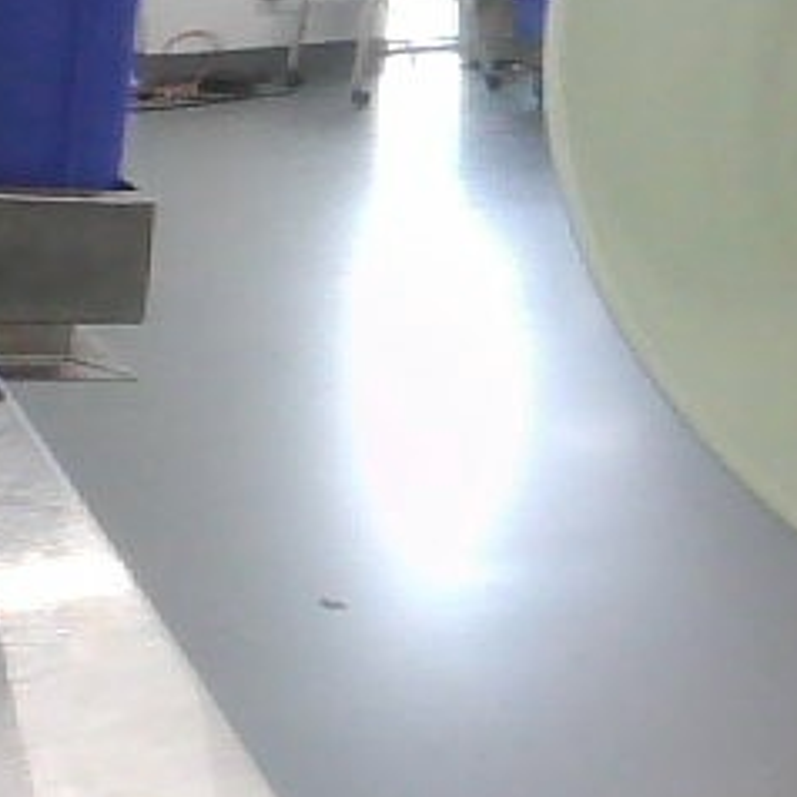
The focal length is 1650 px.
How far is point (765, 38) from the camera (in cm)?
25.3
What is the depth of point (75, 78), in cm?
86.4
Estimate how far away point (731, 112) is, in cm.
24.6
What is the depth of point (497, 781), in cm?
175.4
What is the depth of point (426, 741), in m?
1.825
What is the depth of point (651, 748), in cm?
178.1
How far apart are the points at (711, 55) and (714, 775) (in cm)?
155.0
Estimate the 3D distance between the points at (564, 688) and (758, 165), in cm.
172.5
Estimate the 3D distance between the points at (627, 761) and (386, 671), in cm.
31.6
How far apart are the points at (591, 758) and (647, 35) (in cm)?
159.2
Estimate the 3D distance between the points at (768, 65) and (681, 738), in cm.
161.5
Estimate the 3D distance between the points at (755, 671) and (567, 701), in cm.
24.1
